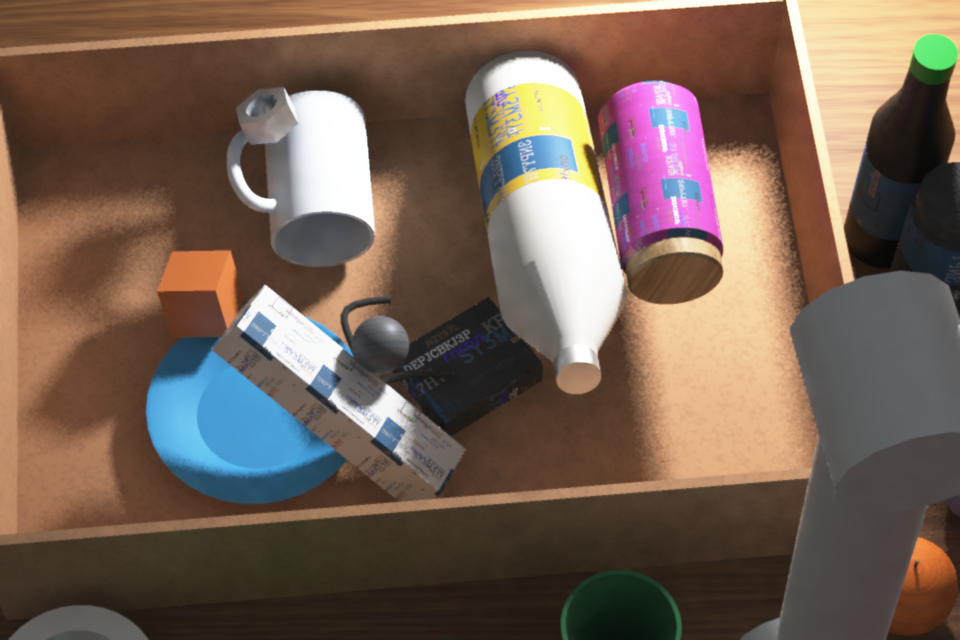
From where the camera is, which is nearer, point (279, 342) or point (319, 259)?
point (279, 342)

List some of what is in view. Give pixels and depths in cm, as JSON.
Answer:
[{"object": "block", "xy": [200, 293], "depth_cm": 167.9}, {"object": "ball", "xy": [380, 344], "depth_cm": 161.5}]

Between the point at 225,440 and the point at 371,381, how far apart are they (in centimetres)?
12.6

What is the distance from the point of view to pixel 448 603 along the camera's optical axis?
5.359 feet

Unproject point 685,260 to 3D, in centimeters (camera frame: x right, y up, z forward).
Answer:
(14.0, 4.1, 160.9)

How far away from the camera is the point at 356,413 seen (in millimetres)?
1617

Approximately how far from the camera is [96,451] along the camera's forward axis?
5.535 feet

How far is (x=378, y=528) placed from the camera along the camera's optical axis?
5.099ft

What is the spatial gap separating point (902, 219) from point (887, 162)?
0.219 ft

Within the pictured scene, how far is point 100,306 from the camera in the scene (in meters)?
1.75

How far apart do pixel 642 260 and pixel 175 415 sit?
356 mm

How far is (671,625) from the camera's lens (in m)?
1.54

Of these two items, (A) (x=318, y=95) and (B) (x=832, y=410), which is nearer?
(B) (x=832, y=410)

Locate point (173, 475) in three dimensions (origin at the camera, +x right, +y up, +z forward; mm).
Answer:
(-218, -111, 1678)

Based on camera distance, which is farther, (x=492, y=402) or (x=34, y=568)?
(x=492, y=402)

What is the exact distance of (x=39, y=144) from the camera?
5.964ft

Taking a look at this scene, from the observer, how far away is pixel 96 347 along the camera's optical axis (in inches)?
68.12

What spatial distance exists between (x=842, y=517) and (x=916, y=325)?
127mm
